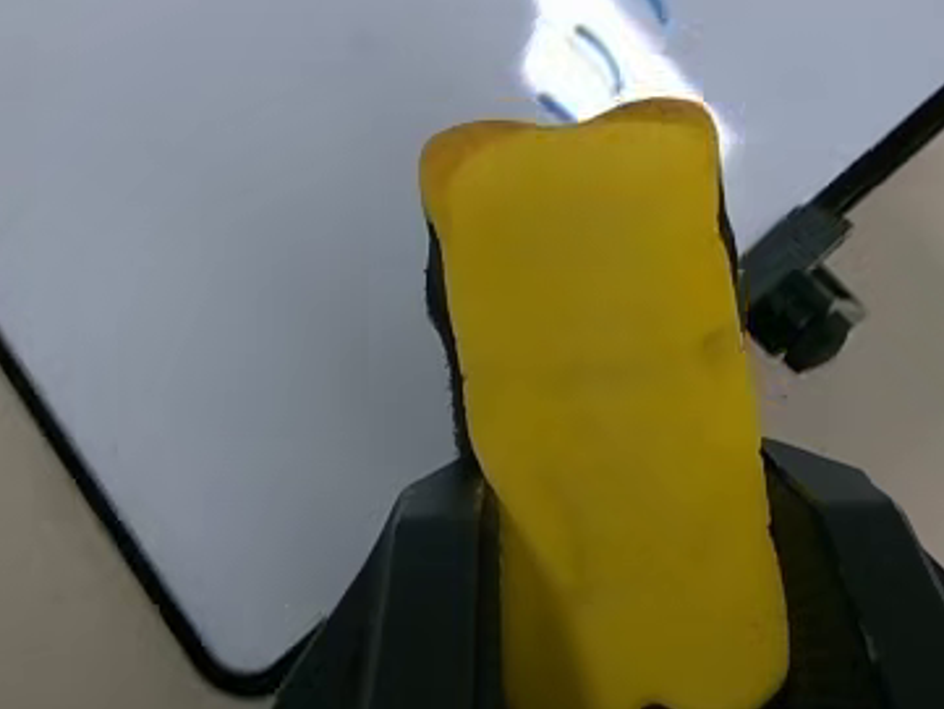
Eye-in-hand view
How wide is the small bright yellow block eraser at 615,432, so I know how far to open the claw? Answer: ~2.4 centimetres
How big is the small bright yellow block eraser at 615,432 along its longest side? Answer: ~5.3 centimetres
